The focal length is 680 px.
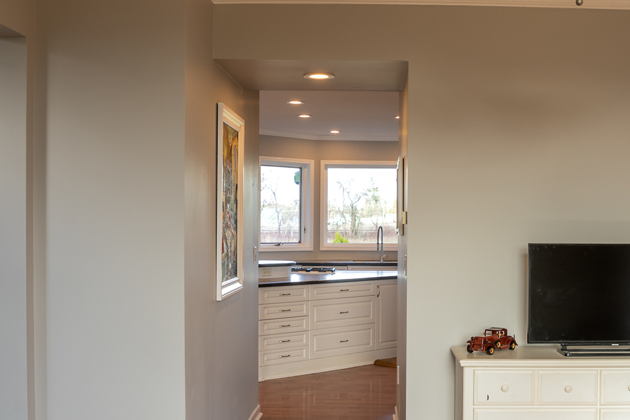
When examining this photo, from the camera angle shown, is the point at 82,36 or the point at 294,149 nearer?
the point at 82,36

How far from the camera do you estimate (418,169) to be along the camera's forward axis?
352cm

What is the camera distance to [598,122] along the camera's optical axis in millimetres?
3462

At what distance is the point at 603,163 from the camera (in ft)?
11.3

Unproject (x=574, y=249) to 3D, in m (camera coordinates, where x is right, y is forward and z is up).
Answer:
(1.30, 3.27, -0.20)

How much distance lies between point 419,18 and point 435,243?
118 cm

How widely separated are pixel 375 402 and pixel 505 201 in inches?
99.6

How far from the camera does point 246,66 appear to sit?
385 cm

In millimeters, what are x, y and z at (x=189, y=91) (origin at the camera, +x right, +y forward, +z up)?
(-571, 3229, 544)

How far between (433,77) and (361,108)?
3.41m

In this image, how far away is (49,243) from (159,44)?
3.40 ft

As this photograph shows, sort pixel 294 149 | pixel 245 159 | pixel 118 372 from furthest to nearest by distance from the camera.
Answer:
1. pixel 294 149
2. pixel 245 159
3. pixel 118 372

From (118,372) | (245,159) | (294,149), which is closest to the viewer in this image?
(118,372)

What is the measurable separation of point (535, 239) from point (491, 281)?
0.32 m

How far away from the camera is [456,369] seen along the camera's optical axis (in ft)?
11.3

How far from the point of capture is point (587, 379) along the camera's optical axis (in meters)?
3.10

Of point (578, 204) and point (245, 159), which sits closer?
point (578, 204)

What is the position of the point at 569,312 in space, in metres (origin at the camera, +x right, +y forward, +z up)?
(1.27, 3.27, -0.51)

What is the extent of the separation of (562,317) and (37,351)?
249 centimetres

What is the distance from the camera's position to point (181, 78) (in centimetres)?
317

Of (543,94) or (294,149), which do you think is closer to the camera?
(543,94)

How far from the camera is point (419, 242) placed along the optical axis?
3.51 metres

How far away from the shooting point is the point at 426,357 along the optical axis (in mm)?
3519
